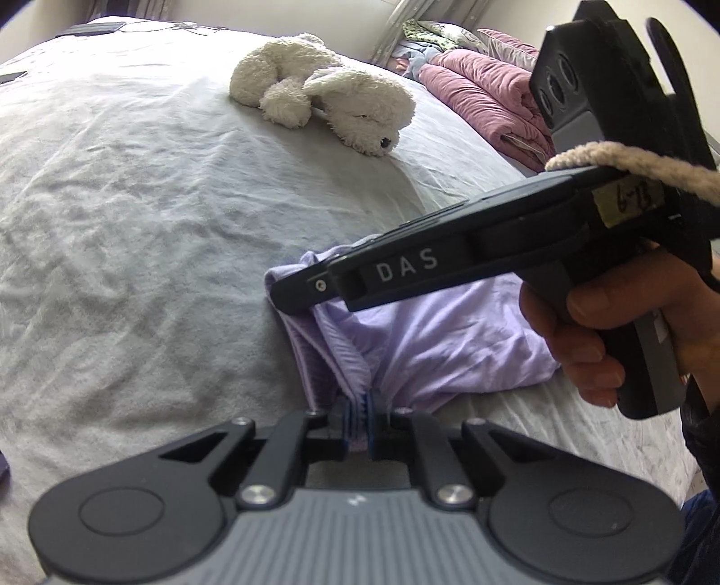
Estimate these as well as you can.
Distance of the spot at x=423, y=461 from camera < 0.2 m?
Yes.
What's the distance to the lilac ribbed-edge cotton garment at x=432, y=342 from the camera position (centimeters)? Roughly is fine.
21 cm.
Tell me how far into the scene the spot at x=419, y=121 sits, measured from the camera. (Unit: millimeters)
688 mm.
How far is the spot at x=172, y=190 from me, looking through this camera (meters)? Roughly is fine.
0.22 m.
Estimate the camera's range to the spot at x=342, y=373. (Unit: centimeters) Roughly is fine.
15 cm.
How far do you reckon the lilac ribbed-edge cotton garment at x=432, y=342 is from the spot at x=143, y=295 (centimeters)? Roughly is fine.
18 cm.
